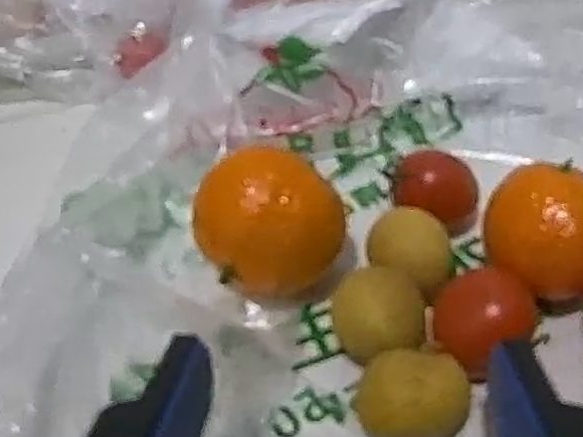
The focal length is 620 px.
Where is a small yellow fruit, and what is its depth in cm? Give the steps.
Pixel: (412, 399)
Edge pixels: (353, 401), (470, 401)
Apparent size = 470 - 353 = 117 px
Physical size ~ 2.7 cm
Distance from the camera = focal length * physical size / apparent size = 620 * 2.7 / 117 = 14.3 cm
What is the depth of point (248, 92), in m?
0.227
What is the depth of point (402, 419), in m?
0.132
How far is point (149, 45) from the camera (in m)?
0.290
